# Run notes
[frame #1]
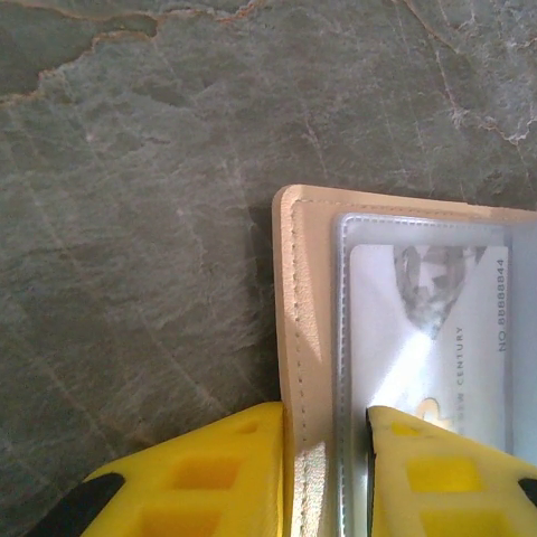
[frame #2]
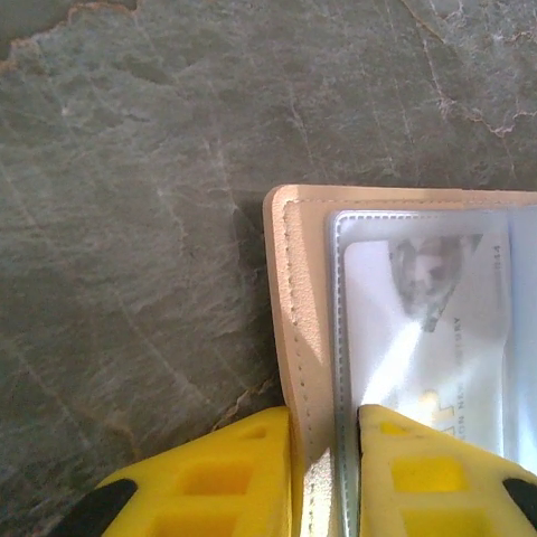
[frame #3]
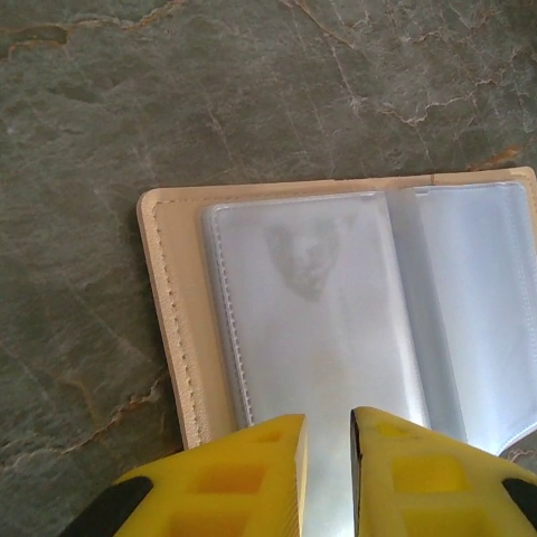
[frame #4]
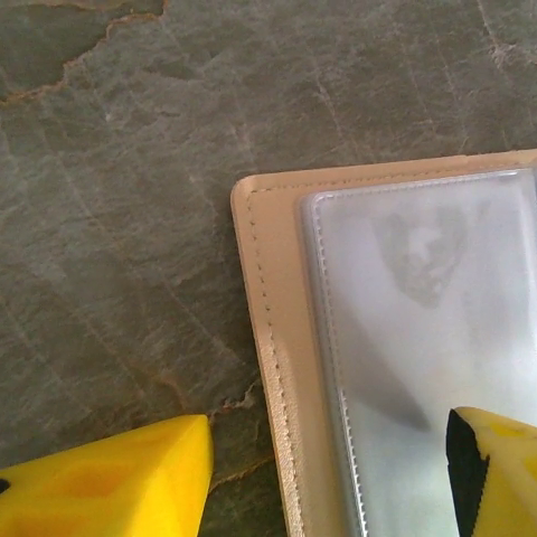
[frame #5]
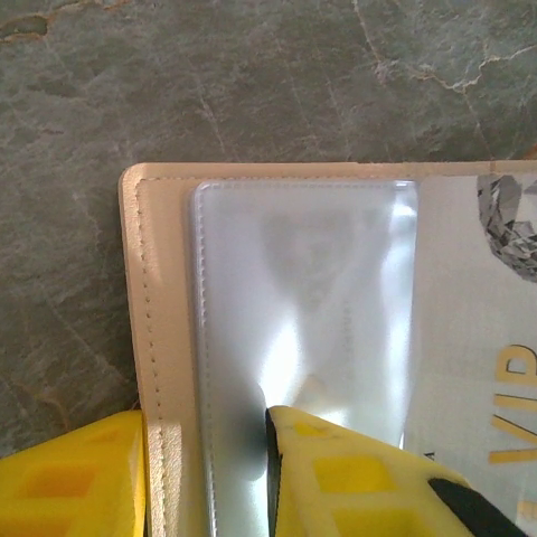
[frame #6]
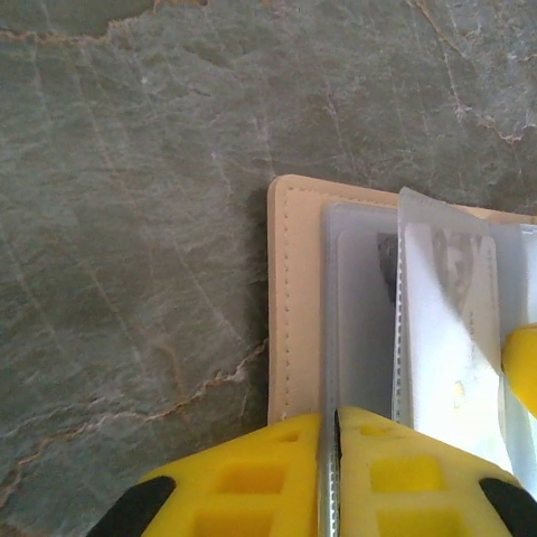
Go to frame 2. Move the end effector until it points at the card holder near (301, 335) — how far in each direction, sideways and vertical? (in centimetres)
left: 0.6 centimetres, up: 2.3 centimetres
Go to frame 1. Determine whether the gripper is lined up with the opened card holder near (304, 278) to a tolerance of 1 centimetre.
no
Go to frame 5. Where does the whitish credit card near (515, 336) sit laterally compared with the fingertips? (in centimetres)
right: 8.2 centimetres
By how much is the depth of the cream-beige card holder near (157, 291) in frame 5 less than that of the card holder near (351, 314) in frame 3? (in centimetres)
3.5 centimetres
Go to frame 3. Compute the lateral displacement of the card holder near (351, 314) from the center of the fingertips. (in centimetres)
right: 0.6 centimetres
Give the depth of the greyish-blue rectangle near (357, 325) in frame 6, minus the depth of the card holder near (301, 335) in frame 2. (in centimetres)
2.5 centimetres
